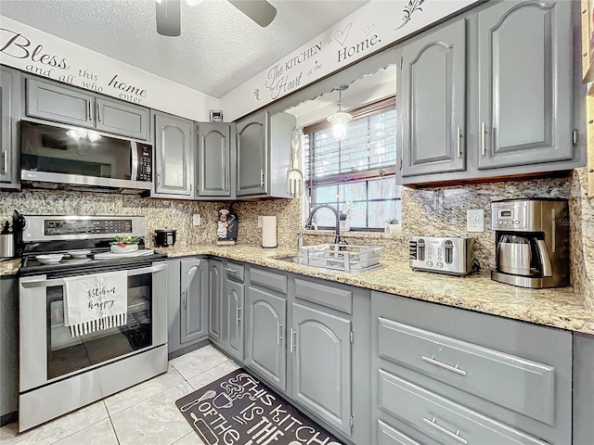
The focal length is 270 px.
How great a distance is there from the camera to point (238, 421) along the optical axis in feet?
5.18

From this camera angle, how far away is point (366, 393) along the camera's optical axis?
1.29m

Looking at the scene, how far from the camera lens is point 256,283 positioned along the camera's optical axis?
6.28 ft

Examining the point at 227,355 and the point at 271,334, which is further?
the point at 227,355

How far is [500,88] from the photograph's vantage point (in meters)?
1.15

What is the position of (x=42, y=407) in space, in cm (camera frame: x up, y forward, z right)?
(-107, 154, -148)

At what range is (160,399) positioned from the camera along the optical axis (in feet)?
5.78

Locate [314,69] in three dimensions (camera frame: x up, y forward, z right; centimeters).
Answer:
(111, 193, 12)

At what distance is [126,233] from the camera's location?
241cm

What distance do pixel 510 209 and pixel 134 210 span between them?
9.44 ft

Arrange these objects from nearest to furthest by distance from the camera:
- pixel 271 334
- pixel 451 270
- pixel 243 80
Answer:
1. pixel 451 270
2. pixel 271 334
3. pixel 243 80

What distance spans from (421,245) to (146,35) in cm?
240

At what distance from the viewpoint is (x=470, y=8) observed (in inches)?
48.9

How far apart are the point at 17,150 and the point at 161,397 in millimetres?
1916

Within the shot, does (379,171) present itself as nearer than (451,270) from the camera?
No

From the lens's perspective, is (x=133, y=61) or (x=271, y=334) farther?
(x=133, y=61)

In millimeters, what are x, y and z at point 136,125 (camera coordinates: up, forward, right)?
(847, 2318, -1397)

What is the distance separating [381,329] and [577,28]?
1.39 m

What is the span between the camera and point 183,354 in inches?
92.1

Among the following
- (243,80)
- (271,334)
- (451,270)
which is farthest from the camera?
(243,80)

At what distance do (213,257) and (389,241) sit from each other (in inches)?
59.0

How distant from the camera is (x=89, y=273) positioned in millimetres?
1709

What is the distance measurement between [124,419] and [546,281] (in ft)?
7.57
